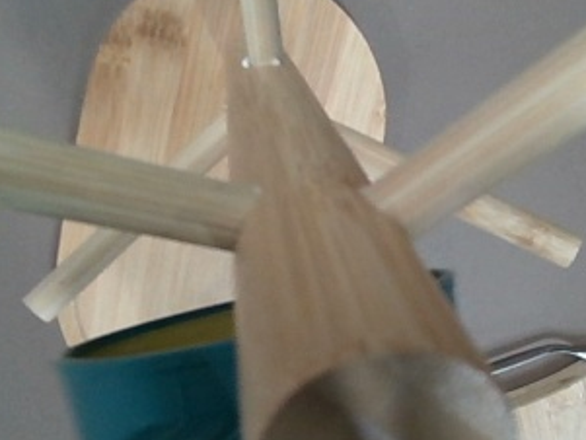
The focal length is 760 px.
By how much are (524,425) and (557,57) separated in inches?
13.65

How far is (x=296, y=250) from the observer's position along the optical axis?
83 millimetres

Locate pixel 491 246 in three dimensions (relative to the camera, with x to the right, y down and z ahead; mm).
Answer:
(99, 13, 373)

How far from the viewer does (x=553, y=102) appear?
8.1 centimetres

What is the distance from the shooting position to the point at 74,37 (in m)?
0.33

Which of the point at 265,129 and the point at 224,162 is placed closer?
the point at 265,129

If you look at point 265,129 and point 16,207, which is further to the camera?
point 265,129

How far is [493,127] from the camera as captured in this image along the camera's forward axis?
8.6 cm

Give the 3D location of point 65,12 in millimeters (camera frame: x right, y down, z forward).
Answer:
(-93, -84, 323)

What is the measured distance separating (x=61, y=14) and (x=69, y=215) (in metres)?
0.25

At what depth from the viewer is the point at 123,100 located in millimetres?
325

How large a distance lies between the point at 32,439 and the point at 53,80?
183mm

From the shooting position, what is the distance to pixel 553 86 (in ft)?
0.27

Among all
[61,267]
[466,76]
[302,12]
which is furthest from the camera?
[466,76]

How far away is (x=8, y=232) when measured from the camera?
1.147ft

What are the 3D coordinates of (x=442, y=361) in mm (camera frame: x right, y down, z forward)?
(12, 12, 61)

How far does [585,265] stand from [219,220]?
0.32 meters

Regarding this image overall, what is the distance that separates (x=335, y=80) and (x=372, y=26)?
0.097 feet

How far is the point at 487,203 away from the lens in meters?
0.20

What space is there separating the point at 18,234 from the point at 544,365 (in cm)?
27.2

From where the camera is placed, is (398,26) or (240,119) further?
(398,26)

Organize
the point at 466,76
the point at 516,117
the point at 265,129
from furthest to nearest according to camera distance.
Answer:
the point at 466,76, the point at 265,129, the point at 516,117

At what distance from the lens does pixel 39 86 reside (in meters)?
0.33
